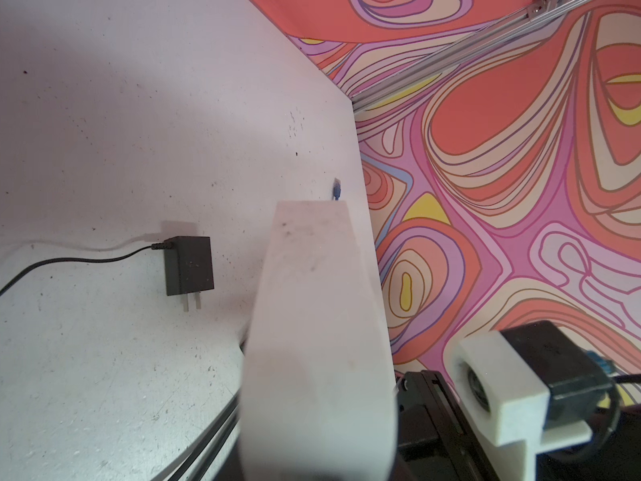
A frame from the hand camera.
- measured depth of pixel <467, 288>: 65.2cm.
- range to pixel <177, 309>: 24.8cm.
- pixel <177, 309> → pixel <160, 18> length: 29.0cm.
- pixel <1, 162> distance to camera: 16.7cm.
